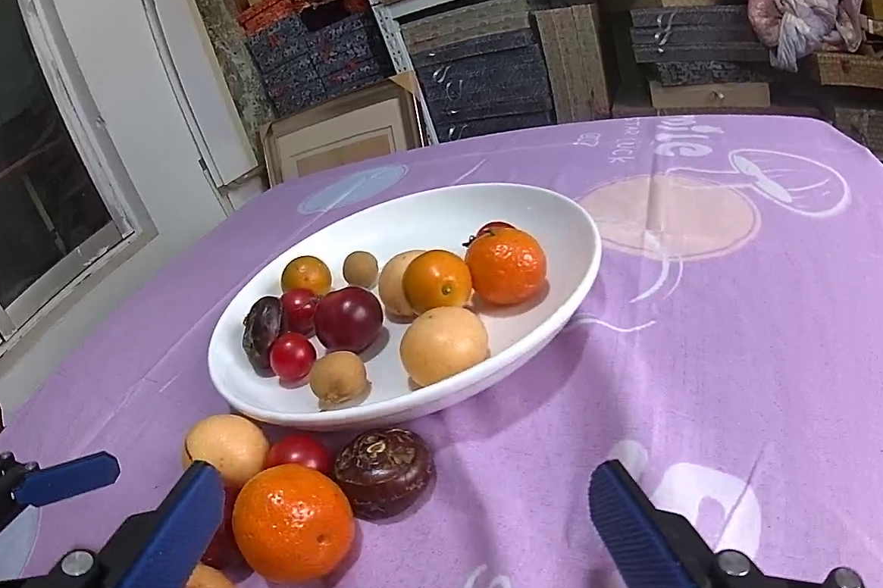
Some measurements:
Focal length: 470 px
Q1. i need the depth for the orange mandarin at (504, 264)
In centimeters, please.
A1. ~24.6 cm

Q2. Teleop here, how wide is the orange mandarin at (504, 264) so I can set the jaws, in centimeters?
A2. ~4.4 cm

